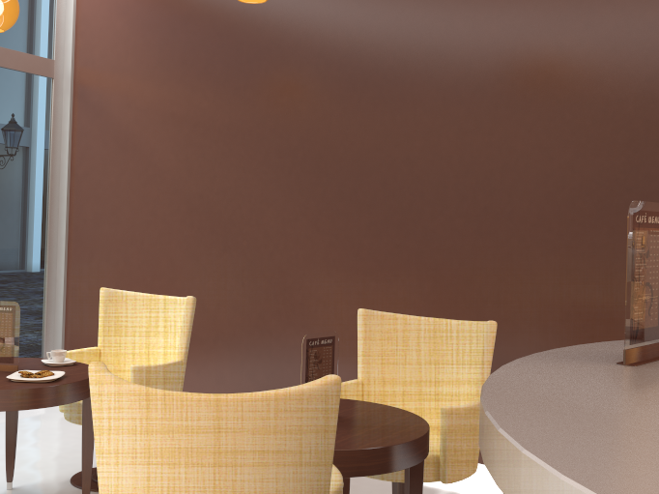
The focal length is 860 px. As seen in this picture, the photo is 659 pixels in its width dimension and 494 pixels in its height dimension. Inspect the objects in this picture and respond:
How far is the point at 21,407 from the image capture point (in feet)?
12.2

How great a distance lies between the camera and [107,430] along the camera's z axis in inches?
92.1

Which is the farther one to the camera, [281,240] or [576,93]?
[281,240]

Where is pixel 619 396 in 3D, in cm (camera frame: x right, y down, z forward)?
(58, 30, 175)

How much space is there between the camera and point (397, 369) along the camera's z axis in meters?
4.27

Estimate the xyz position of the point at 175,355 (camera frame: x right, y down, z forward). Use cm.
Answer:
(-87, 61, 485)

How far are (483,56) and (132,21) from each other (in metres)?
2.86

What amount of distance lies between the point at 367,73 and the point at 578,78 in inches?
54.9

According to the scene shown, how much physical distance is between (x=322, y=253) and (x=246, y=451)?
3389 mm

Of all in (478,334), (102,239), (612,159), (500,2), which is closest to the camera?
(478,334)

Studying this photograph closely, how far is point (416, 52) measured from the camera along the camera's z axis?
5.18 m

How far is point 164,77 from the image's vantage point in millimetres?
6243

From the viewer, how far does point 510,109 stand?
479cm

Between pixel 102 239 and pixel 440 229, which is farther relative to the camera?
pixel 102 239

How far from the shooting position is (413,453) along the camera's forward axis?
3059 millimetres

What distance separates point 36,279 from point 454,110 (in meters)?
3.51

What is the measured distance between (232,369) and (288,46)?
7.36 feet

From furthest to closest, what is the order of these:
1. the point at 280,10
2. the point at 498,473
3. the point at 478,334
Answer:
the point at 280,10, the point at 478,334, the point at 498,473

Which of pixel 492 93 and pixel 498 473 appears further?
pixel 492 93

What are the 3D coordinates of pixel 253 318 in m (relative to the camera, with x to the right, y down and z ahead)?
(-0.52, 0.49, 5.87)

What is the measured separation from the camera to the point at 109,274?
256 inches

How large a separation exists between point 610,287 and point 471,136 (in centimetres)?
118

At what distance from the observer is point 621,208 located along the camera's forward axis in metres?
4.35
